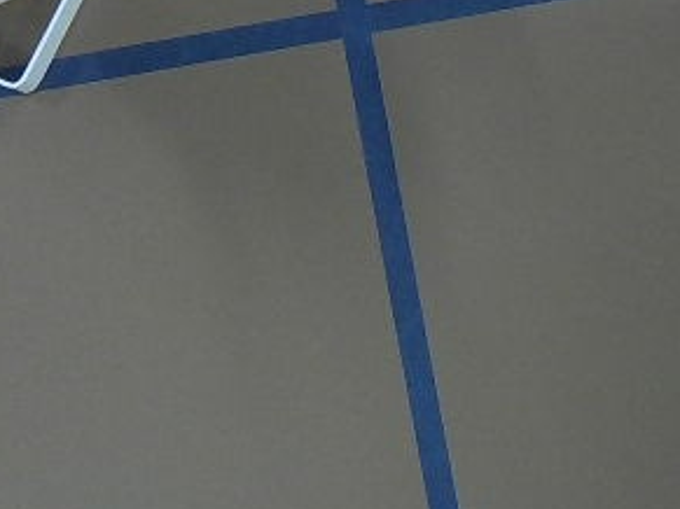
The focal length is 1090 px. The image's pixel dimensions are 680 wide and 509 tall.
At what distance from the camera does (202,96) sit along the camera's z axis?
1.218ft

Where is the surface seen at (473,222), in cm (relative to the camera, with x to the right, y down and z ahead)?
(4.6, -1.1, 37.0)

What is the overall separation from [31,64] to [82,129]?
27mm

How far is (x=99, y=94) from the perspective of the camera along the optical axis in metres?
0.372

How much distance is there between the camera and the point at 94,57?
14.64 inches

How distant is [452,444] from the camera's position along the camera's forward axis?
0.373 m

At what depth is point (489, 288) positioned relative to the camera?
1.215ft

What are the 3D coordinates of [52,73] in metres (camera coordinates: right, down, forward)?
(-0.096, -0.061, 0.372)

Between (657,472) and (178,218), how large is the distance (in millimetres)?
186

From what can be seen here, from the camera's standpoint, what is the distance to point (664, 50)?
36.5 cm

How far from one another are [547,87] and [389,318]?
96 mm

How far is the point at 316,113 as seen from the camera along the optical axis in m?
0.370

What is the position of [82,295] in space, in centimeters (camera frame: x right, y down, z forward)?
(-8.6, 1.4, 37.5)

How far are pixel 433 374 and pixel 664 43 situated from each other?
13.9cm

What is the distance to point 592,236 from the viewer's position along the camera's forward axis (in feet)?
1.208

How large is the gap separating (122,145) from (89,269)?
4.3 centimetres

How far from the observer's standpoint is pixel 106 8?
0.371 meters

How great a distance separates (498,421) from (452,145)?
0.096m
